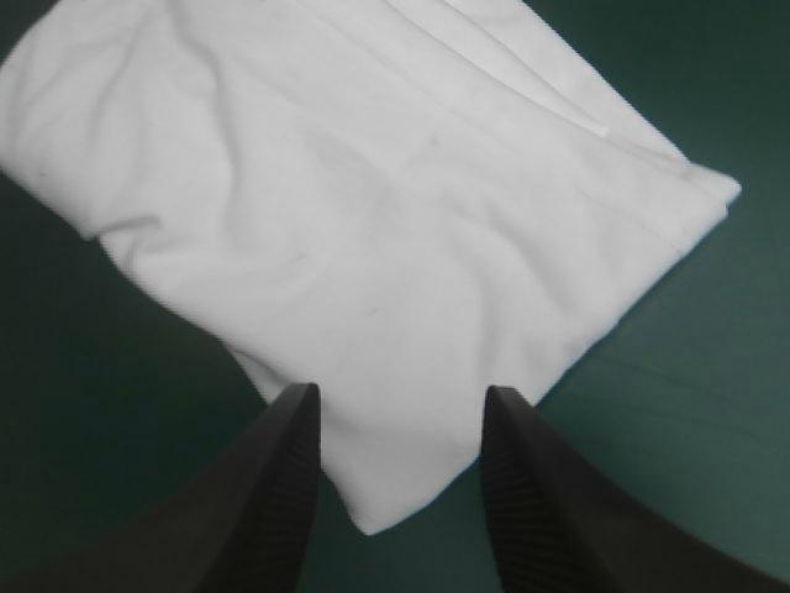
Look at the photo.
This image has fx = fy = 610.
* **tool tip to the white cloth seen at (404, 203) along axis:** 4.1 inches
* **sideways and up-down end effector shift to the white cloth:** 0.1 inches to the right, 0.7 inches up
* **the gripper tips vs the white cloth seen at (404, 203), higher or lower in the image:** lower
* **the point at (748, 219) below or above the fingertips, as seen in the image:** above
